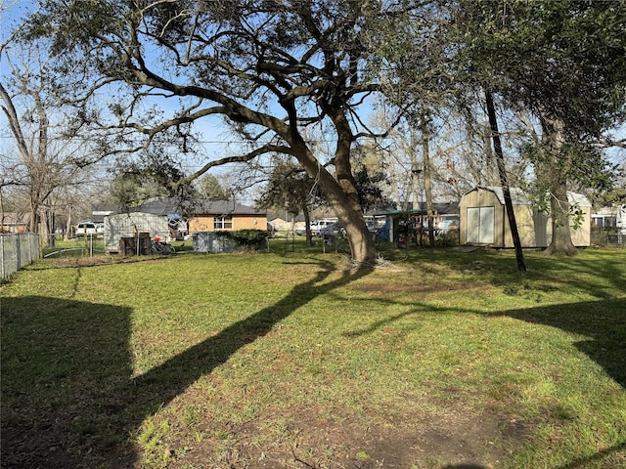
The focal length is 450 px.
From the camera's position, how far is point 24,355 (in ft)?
16.6

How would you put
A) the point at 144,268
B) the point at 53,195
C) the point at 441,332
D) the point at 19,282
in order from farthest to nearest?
1. the point at 53,195
2. the point at 144,268
3. the point at 19,282
4. the point at 441,332

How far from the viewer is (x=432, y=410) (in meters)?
3.54

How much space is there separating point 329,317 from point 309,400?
10.9 ft

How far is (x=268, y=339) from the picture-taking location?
5703 mm

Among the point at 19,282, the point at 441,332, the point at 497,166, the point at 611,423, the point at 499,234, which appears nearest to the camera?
the point at 611,423

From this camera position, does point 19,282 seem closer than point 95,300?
No

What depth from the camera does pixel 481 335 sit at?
19.0ft

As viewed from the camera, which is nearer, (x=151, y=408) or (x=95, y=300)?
(x=151, y=408)

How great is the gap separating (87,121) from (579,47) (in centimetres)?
1126

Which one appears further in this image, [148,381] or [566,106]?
[566,106]

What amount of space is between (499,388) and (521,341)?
1.74m

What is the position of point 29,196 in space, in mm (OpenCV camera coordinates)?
(-11552, -1536, 18188)

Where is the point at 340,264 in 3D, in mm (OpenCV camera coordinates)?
(910, 974, 14555)

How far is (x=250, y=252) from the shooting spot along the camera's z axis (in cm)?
2202

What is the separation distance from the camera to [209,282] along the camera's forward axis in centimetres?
1105

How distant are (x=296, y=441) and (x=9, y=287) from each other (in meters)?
9.64

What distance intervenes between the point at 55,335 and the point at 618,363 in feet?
22.0

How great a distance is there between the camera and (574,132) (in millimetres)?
5922

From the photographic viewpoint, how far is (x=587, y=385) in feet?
13.1

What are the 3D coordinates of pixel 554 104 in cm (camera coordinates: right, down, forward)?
(338, -183, 625)

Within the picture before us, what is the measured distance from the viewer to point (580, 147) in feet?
17.4

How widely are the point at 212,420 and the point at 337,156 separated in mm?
11328
